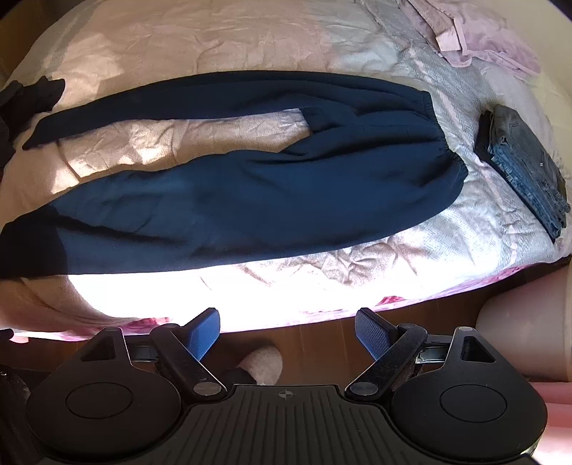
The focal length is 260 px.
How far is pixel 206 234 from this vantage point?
0.311m

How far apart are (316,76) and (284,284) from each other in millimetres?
395

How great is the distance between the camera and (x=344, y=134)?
37.9cm

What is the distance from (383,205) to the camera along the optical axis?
361mm

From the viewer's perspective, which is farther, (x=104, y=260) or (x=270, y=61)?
(x=270, y=61)

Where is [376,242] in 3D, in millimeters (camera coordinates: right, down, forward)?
(136, -8, 361)

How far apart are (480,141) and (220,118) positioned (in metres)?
0.573

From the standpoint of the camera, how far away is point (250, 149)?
1.229 feet

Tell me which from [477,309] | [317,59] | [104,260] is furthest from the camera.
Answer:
[477,309]

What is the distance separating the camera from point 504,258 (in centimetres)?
38.3

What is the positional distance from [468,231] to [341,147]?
0.272 metres

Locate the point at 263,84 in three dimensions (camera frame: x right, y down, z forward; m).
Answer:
(-0.029, -0.280, 0.396)

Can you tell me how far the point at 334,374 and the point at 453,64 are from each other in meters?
1.109

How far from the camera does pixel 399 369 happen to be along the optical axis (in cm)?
6.4

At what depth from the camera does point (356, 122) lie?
0.389 metres

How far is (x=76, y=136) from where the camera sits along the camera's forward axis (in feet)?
1.162

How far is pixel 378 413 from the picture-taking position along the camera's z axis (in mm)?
48

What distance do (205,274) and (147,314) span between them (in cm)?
10.0

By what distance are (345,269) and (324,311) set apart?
2.66 inches

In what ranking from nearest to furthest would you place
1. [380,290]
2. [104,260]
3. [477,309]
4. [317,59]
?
[104,260] < [380,290] < [317,59] < [477,309]

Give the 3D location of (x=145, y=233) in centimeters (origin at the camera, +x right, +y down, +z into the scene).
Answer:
(-16.4, -1.8, 29.5)
